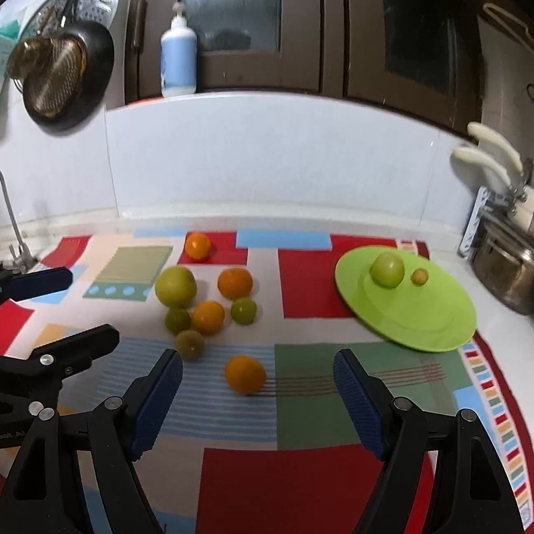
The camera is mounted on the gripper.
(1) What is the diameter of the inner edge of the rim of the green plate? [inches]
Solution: 7.7
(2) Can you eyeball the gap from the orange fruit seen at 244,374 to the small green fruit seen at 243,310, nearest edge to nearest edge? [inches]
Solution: 2.3
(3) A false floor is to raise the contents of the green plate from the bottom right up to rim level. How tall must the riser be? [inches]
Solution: 0.6
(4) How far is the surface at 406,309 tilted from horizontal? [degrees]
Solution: 1
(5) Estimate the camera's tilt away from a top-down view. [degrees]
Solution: 57
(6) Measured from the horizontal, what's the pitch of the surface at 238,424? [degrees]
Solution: 0
